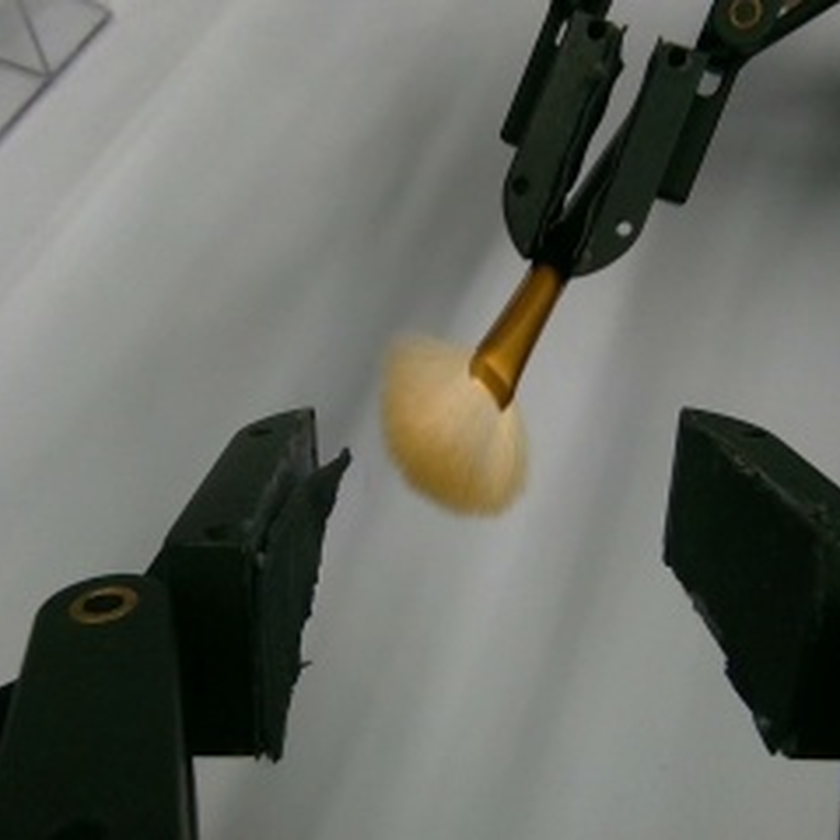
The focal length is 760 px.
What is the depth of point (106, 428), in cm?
20.8
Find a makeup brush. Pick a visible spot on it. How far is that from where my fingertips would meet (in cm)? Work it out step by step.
Where the fingertips would meet: at (495, 470), depth: about 11.4 cm
Makeup brush: at (453, 425), depth: about 10.3 cm
Forward = object depth - fingertip depth = 10.3 - 11.4 = -1.1 cm
Right of the fingertips: about -0.7 cm
Down from the fingertips: about -0.7 cm
Total distance = sqrt(forward^2 + right^2 + down^2) = sqrt((-1.1)^2 + (-0.7)^2 + (-0.7)^2) = 1.5 cm
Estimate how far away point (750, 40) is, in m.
0.127
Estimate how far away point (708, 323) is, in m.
0.246
